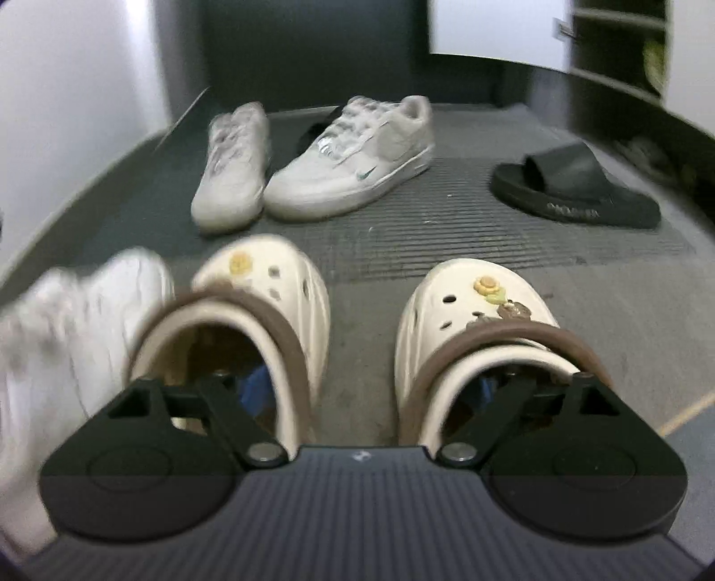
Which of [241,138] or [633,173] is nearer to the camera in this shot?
[241,138]

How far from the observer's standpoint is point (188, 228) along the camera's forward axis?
428 millimetres

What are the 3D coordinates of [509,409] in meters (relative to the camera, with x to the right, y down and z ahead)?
(0.035, 0.031, 0.072)

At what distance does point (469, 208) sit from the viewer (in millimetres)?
415

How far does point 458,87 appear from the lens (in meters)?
0.814

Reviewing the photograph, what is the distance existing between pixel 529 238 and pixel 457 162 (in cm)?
23.5

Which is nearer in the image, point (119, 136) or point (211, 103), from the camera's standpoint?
point (119, 136)

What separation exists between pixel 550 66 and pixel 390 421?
2.820 feet

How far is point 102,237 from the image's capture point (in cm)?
45.2

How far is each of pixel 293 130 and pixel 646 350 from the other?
2.598ft

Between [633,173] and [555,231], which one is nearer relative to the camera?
[555,231]

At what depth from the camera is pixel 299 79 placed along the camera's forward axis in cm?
77.4

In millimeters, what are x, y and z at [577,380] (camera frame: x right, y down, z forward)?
(61, 28, 79)

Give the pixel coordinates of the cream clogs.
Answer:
(313, 322)

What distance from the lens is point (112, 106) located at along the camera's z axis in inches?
18.83

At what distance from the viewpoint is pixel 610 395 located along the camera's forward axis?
68 millimetres

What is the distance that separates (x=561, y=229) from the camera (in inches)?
14.60

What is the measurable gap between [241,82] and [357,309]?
819 millimetres
